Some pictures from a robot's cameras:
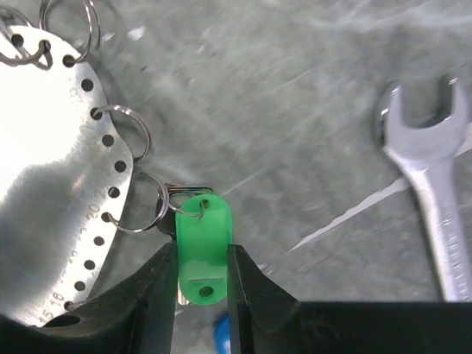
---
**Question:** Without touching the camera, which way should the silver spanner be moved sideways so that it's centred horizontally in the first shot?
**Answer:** Left

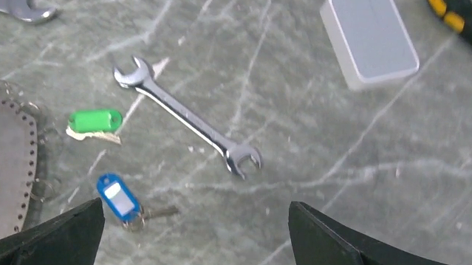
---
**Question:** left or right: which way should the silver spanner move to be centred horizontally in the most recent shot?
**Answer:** Right

